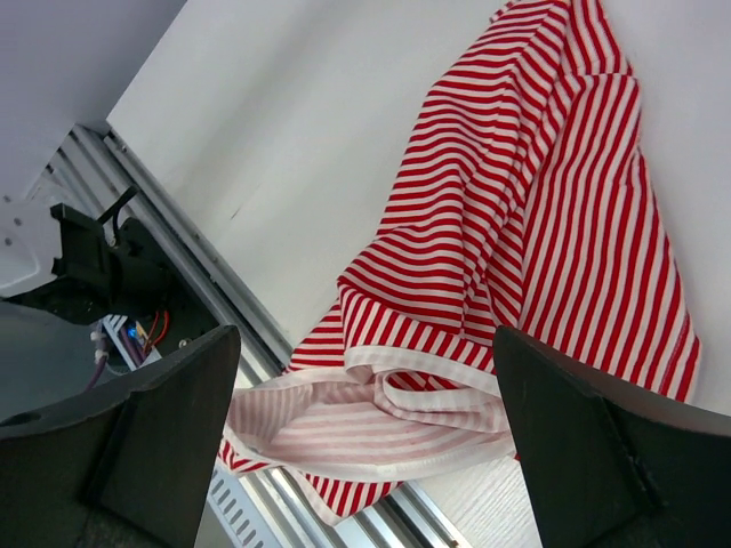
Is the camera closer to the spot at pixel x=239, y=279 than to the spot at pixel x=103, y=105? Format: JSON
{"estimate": true}
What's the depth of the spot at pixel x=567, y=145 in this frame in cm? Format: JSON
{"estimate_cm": 32.7}
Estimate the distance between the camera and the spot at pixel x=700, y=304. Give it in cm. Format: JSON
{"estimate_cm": 28.6}
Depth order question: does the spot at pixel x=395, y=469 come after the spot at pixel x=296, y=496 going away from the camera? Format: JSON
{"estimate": false}
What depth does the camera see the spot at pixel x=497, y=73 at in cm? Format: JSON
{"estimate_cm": 33.8}
